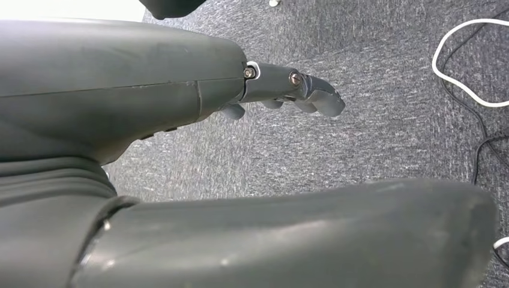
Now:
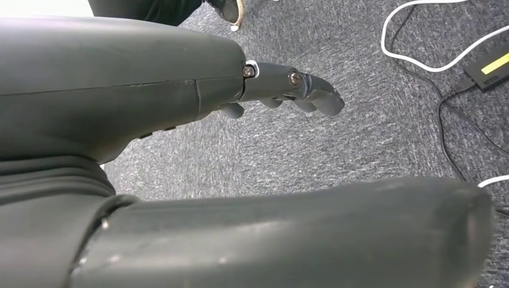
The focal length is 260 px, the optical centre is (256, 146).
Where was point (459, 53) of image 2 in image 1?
out of view
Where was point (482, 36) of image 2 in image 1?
out of view
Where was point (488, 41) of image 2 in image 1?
out of view
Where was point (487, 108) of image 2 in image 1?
out of view
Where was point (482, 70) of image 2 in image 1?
out of view
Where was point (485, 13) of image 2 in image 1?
out of view
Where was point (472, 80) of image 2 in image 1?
out of view
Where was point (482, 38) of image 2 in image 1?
out of view
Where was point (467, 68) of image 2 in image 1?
out of view
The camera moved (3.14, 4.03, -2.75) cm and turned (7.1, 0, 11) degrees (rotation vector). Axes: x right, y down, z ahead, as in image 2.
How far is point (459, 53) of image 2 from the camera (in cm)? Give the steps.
Match in image 1: out of view, so can't triangulate
Estimated depth ≈ 36.1 cm
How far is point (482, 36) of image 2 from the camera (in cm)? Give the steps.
Match in image 1: out of view, so can't triangulate
Estimated depth ≈ 34.9 cm
